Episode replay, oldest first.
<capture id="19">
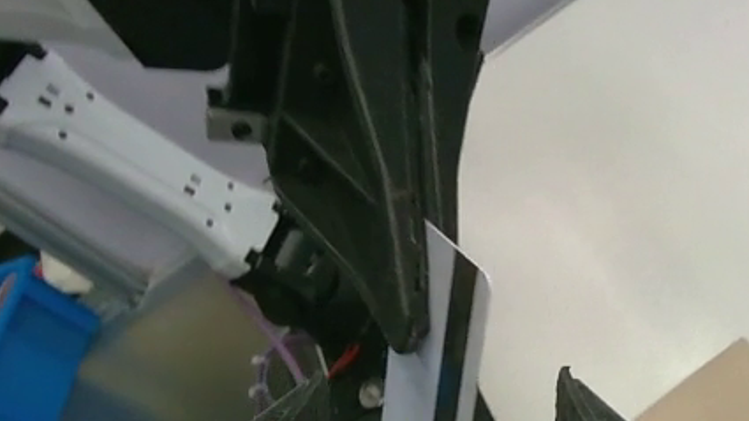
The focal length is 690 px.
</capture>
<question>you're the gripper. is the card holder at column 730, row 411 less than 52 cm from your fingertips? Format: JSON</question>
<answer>{"estimate": true}</answer>
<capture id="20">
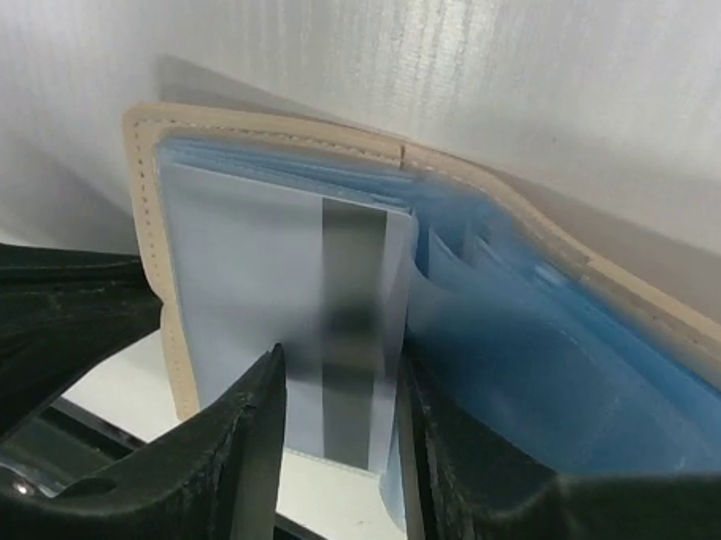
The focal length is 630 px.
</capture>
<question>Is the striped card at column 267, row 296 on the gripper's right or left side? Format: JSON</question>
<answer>{"estimate": "left"}</answer>
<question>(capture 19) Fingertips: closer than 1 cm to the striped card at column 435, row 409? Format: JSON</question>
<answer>{"estimate": false}</answer>
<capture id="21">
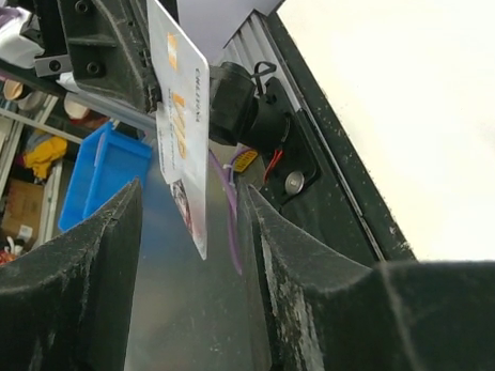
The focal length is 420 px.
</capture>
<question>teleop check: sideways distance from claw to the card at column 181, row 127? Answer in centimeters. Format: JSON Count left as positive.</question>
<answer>{"left_cm": 0.3}</answer>
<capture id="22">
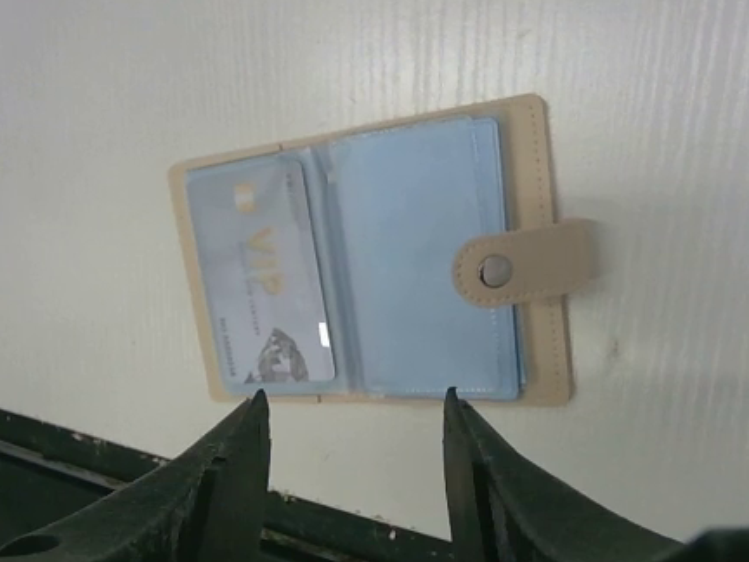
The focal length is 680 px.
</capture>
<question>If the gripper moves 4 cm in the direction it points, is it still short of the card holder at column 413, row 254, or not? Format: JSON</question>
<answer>{"estimate": true}</answer>
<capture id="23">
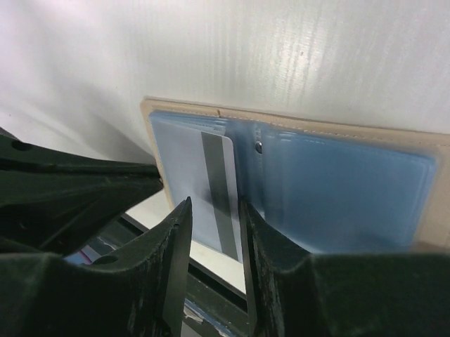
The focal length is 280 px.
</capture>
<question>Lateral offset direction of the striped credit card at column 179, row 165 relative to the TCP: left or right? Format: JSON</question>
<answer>{"estimate": "left"}</answer>
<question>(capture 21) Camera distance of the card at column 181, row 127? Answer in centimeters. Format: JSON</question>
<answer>{"estimate_cm": 15.3}</answer>
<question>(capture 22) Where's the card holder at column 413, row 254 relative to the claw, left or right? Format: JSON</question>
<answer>{"estimate": "right"}</answer>
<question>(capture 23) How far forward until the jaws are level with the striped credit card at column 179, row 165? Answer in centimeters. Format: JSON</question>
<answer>{"estimate_cm": 2.4}</answer>
